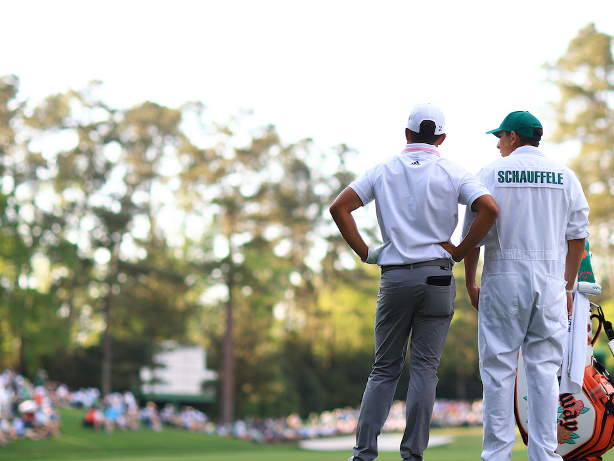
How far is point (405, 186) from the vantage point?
940 centimetres

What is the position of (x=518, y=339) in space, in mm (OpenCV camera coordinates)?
(1220, 625, 9144)

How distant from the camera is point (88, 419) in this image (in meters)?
51.6

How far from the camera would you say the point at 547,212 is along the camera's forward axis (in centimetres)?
929

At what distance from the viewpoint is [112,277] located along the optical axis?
77599mm

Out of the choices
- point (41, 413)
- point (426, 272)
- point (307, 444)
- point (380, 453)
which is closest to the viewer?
point (426, 272)

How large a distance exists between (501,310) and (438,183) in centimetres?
83

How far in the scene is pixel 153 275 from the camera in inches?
3136

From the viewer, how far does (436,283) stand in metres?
9.00

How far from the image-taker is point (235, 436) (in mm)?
71843

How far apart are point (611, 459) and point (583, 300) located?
6537 mm

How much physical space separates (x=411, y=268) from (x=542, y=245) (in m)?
0.78

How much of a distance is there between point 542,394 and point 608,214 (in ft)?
223

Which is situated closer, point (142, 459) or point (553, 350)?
point (553, 350)

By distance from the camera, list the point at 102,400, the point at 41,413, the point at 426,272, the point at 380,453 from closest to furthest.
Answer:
the point at 426,272 → the point at 380,453 → the point at 41,413 → the point at 102,400

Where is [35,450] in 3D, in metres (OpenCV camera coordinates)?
(-6.62, 5.35, 38.69)

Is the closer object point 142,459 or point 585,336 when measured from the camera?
point 585,336

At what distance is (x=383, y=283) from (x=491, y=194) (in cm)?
89

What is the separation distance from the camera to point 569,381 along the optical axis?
32.2 feet

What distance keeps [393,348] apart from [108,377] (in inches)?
2733

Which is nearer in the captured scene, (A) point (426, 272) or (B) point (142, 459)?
(A) point (426, 272)

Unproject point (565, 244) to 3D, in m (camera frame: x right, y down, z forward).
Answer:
(1.55, 0.09, 9.47)

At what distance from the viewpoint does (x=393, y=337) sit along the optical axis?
30.0 ft
